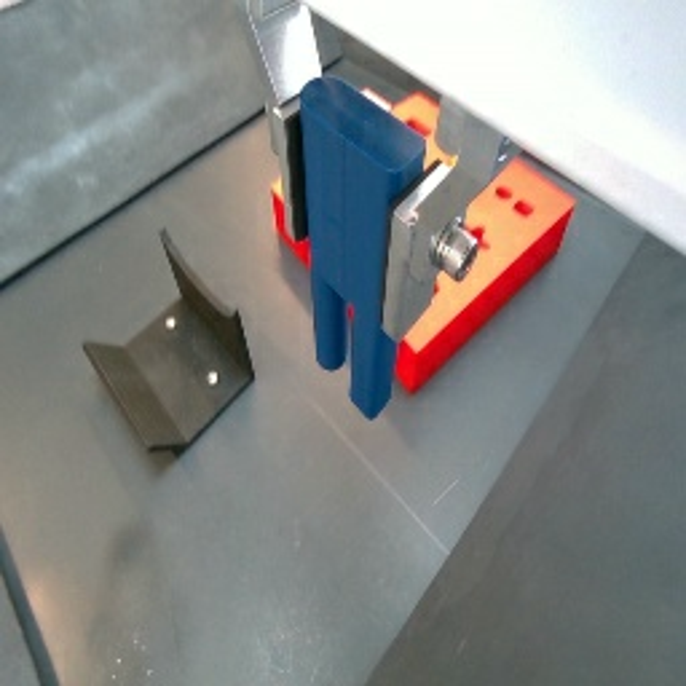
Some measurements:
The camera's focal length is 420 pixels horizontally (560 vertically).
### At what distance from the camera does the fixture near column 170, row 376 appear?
The image puts the fixture near column 170, row 376 at a depth of 40.0 centimetres.

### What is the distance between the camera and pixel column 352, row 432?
Pixel column 352, row 432 sits 37.1 centimetres from the camera.

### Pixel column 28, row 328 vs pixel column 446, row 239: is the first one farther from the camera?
yes

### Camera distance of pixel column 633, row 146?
The range from the camera to pixel column 633, row 146 is 6.0 centimetres.

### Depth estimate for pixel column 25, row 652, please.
Pixel column 25, row 652 lies at roughly 29.0 centimetres from the camera.

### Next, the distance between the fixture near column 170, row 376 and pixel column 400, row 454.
The Euclidean distance from the fixture near column 170, row 376 to pixel column 400, row 454 measures 22.4 centimetres.

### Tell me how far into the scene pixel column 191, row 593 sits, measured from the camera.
From the lens, pixel column 191, row 593 is about 31.4 centimetres away.

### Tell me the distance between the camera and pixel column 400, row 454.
Looking through the camera, pixel column 400, row 454 is about 35.9 centimetres away.

